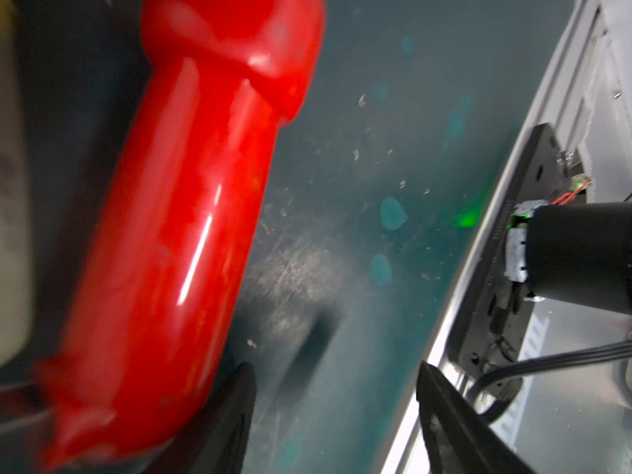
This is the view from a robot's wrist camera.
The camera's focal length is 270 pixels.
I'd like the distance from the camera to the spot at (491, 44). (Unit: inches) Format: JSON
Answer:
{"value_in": 6.8}
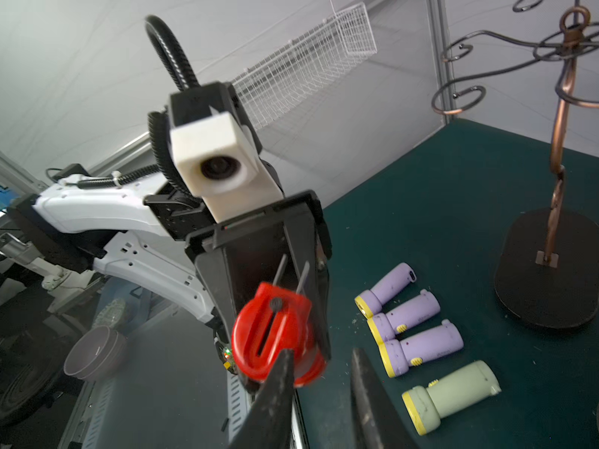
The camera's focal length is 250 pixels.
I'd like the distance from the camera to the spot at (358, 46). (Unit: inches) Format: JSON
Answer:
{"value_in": 23.0}
